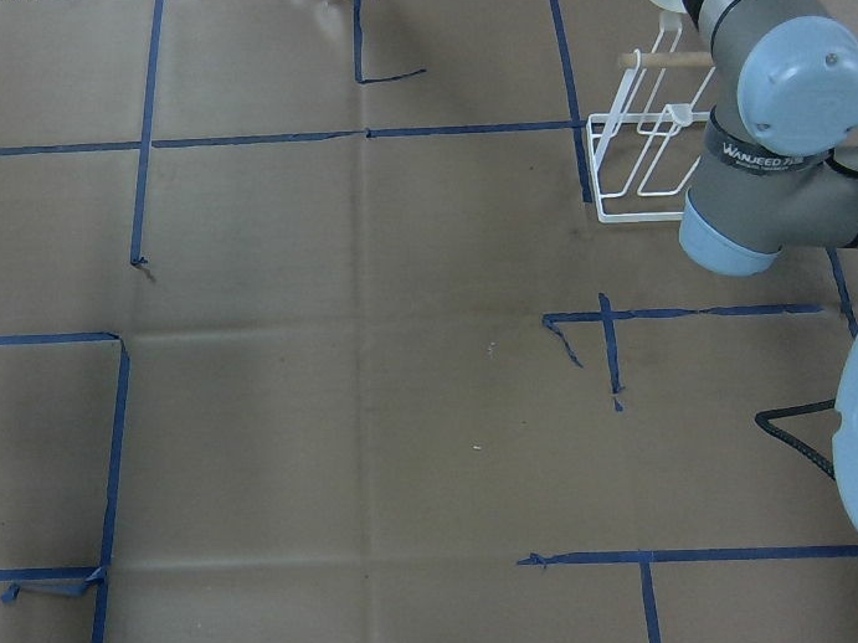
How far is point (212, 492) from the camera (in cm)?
82.5
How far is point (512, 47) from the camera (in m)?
1.03
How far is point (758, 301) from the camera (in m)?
0.87
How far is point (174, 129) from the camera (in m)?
1.00
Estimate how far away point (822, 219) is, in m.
0.62
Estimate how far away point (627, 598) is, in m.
0.76
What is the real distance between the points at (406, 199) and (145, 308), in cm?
30.3
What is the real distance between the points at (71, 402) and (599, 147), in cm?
61.1
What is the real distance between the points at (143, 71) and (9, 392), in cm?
42.0
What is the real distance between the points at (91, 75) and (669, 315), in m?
0.72
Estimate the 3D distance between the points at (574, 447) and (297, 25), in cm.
60.0
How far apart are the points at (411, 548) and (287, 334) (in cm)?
24.9
